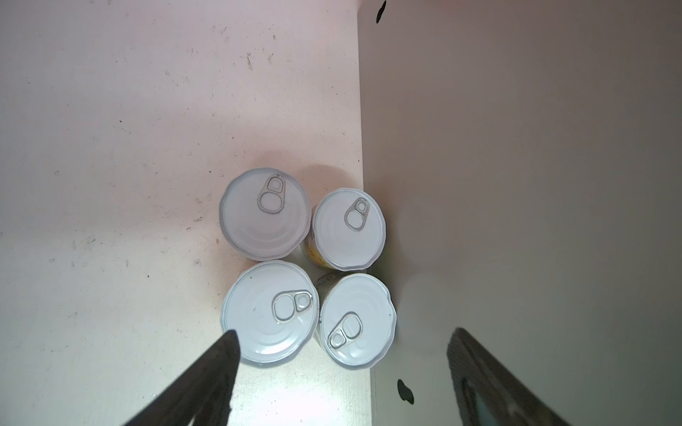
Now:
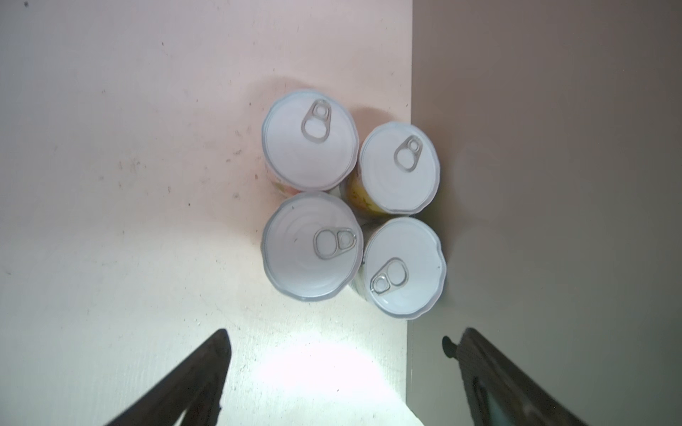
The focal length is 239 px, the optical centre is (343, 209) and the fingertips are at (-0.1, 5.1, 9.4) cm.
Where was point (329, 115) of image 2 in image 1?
[283, 188]
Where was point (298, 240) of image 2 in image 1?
[257, 307]
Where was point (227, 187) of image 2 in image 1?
[188, 255]
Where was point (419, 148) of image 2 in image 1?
[367, 209]
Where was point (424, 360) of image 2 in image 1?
[385, 404]
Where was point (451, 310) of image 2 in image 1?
[403, 353]
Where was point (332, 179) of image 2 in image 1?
[287, 246]
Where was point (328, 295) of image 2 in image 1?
[287, 358]
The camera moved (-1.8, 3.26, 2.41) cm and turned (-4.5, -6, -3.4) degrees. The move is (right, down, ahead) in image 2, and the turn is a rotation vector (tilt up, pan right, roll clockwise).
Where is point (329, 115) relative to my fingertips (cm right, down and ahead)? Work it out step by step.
Match in image 1: (283, 188)
Lens distortion: small, but non-square pixels can throw off triangulation
Depth ≈ 18.8 cm
Right of the camera ≈ -1.1 cm
Down from the camera ≈ -6.9 cm
Offset = (right, down, depth) - fingertips = (-1.1, -6.9, 18.8) - (-0.1, 5.1, 9.4) = (-1.0, -12.0, 9.4) cm
Is that point where the fingertips would close? no
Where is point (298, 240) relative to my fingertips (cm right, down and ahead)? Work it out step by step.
Match in image 1: (257, 307)
Lens distortion: small, but non-square pixels can throw off triangulation
Depth ≈ 17.2 cm
Right of the camera = (x - centre x) · depth / focal length = (298 - 343) · 17.2 / 239 = -3.2 cm
Down from the camera = (y - centre y) · depth / focal length = (240 - 209) · 17.2 / 239 = 2.2 cm
Offset = (right, down, depth) - fingertips = (-3.2, 2.2, 17.2) - (-0.1, 5.1, 9.4) = (-3.1, -2.9, 7.8) cm
Is that point where the fingertips would close? no
